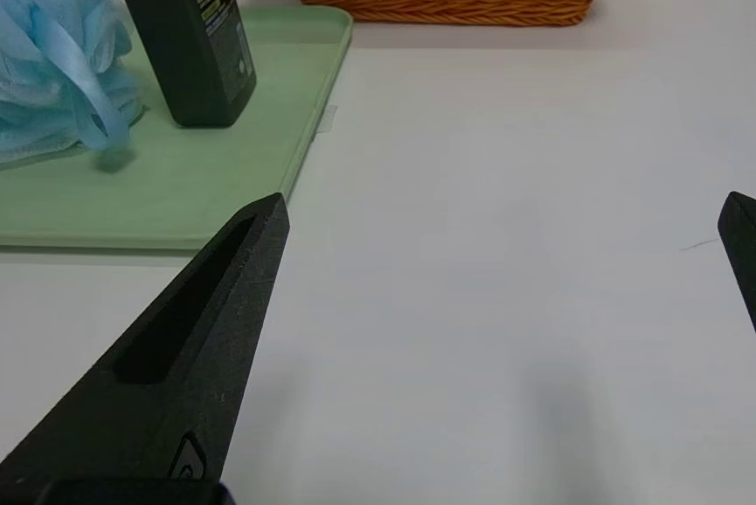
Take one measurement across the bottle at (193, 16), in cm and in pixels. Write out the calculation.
Physical size ≈ 5.5 cm
Edge pixels: (137, 32), (236, 5)
Size in pixels = √((236 − 137)² + (32 − 5)²) = 103 px
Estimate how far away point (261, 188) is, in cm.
29.5
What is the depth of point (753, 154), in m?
0.32
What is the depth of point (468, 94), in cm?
37.2
